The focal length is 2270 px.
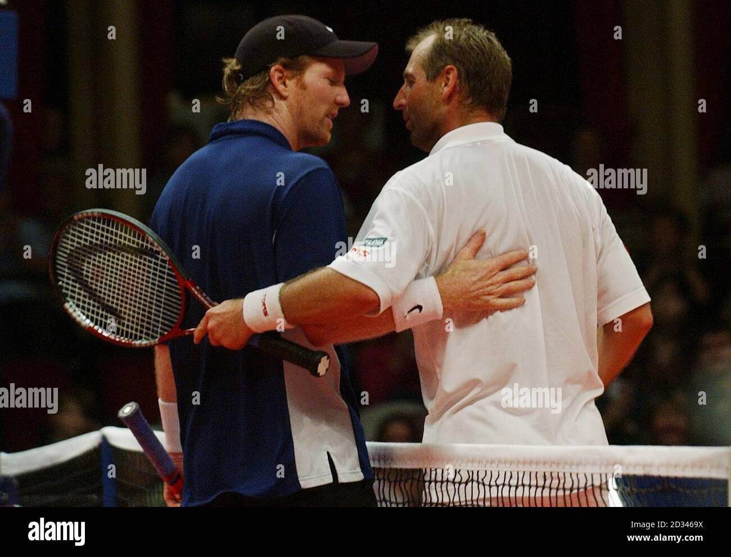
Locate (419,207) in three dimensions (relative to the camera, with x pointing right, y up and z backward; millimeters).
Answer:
(116, 152, -4871)

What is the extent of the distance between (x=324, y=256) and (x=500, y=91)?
756 mm

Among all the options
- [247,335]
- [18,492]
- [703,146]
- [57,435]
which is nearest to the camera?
[247,335]

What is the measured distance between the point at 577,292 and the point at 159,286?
3.11 feet

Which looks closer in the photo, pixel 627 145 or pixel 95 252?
pixel 95 252

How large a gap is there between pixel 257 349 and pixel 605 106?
21.2 feet

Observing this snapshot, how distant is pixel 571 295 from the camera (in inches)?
199

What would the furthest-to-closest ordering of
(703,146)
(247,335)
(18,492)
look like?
(703,146)
(18,492)
(247,335)

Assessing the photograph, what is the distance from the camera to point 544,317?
5.00m

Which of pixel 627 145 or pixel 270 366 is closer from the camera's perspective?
pixel 270 366

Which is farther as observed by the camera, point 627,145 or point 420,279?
point 627,145

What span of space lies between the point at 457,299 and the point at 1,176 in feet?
4.29

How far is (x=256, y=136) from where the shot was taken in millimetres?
5098

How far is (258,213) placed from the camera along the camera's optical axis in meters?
4.77

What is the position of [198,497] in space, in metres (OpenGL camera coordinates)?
(-0.36, -0.47, -4.88)

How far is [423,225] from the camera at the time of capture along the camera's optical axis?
4.87 metres

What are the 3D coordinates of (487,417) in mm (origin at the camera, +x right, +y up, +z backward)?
(263, -300, -4898)

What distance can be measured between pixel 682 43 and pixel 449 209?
244 inches

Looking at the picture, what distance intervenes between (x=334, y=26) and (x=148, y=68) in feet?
3.22

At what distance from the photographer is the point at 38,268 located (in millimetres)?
10172

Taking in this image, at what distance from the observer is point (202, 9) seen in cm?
1161

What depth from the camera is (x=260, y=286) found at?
4859 millimetres

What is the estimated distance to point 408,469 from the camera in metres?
5.20
